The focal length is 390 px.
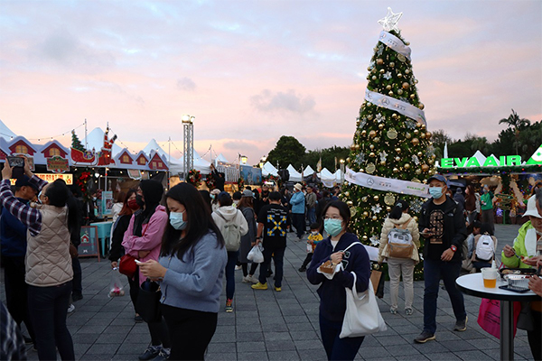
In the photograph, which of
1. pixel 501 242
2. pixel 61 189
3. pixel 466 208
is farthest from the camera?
pixel 501 242

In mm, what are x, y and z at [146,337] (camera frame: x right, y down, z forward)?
(-1531, 1943, 4855)

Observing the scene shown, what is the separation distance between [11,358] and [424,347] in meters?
4.26

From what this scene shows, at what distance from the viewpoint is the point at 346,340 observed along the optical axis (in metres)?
2.83

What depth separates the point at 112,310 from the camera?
19.6 ft

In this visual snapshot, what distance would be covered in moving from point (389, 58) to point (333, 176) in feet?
83.6

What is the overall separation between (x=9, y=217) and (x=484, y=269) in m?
4.69

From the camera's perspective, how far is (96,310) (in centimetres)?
593

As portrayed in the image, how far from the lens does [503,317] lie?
3.13 metres

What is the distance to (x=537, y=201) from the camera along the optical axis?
3.12 metres

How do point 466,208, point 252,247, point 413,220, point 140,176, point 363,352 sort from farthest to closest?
point 140,176 → point 466,208 → point 252,247 → point 413,220 → point 363,352

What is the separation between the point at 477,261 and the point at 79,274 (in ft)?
24.1

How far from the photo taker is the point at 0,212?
4.52m

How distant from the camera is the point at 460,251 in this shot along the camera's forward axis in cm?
472

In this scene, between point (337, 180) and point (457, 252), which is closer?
point (457, 252)

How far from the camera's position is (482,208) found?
44.4 feet

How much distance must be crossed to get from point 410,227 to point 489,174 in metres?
17.8

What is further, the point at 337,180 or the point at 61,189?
the point at 337,180

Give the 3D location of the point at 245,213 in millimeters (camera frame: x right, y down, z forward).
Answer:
(-514, 658, 7867)

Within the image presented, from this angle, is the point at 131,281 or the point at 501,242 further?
the point at 501,242

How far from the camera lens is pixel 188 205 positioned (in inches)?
105

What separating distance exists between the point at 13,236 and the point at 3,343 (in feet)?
11.8

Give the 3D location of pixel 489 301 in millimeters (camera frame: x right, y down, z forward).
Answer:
(1946, 1084, 3514)
